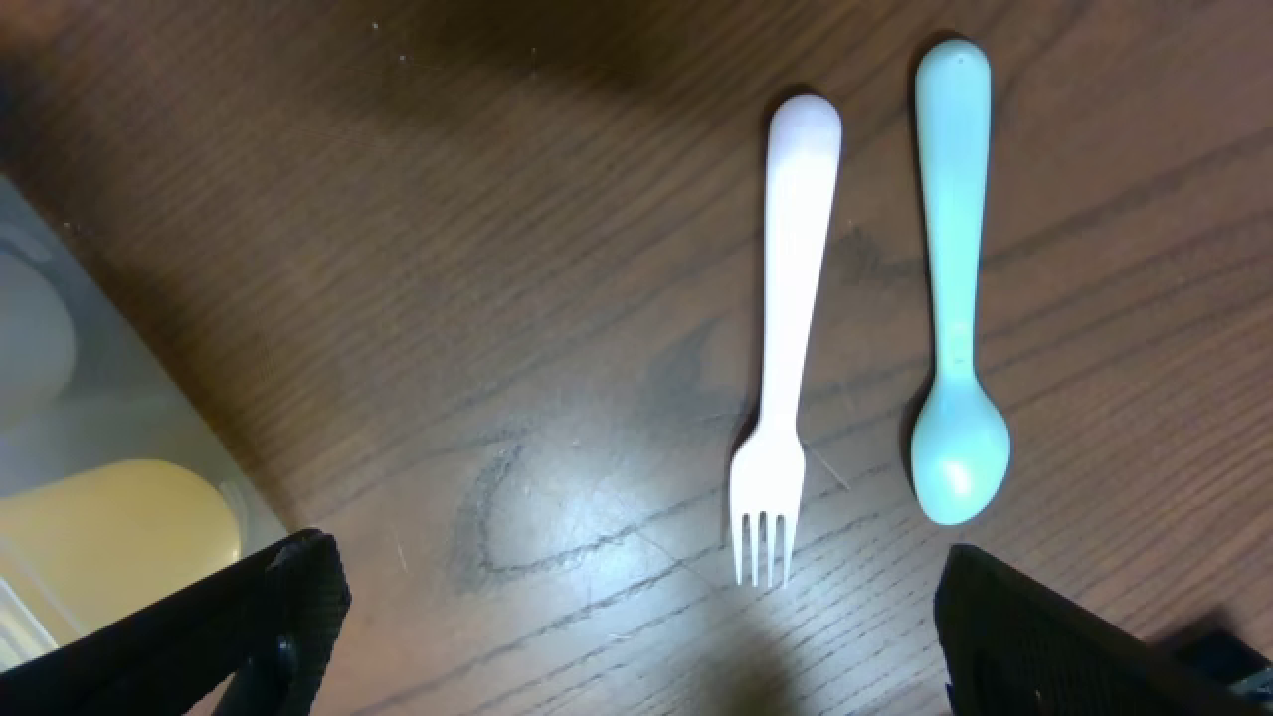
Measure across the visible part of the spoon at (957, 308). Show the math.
Real span ≈ 15.6 cm
Endpoints: (957, 38), (957, 524)
Apparent span = 524 - 38 = 486 px
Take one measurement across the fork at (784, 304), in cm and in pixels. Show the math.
Real span ≈ 16.6 cm
Endpoints: (752, 583), (809, 93)
Apparent span = sqrt((809 - 752)^2 + (583 - 93)^2) = 493 px
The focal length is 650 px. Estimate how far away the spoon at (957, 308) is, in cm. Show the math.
Distance = focal length * real span / apparent span = 650 * 15.6 / 486 = 20.9 cm
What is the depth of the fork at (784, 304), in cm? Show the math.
Distance = focal length * real span / apparent span = 650 * 16.6 / 493 = 21.9 cm
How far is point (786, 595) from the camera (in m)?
0.237
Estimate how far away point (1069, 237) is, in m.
0.206
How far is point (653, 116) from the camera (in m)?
0.196
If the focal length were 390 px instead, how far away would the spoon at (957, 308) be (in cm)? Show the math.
Distance = focal length * real span / apparent span = 390 * 15.6 / 486 = 12.5 cm
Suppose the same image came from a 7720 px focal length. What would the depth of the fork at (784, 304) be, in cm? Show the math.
Distance = focal length * real span / apparent span = 7720 * 16.6 / 493 = 259.9 cm
